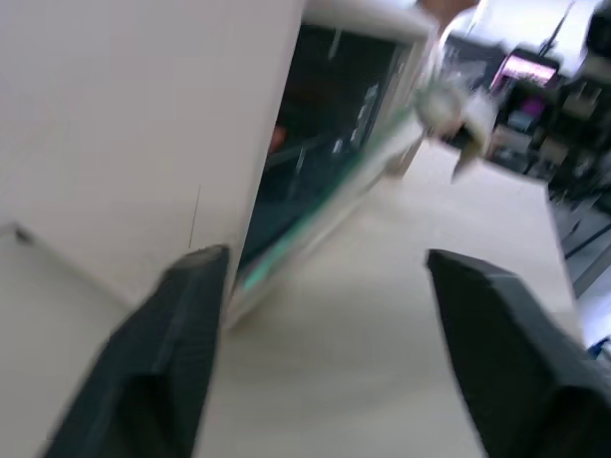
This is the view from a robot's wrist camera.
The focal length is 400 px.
Depth reading at pixel (260, 142)?
a) 3.4in
b) 2.1in
c) 5.7in
d) 1.3in
Answer: c
Depth reading at pixel (393, 77)?
a) 14.6in
b) 21.2in
Answer: a
Depth reading at pixel (9, 239)?
a) 4.1in
b) 6.5in
c) 10.4in
d) 16.6in
Answer: c
Depth reading at pixel (281, 58)?
a) 2.5in
b) 5.1in
Answer: b
Depth reading at pixel (321, 262)?
a) 7.6in
b) 4.4in
c) 2.6in
d) 13.0in
Answer: d
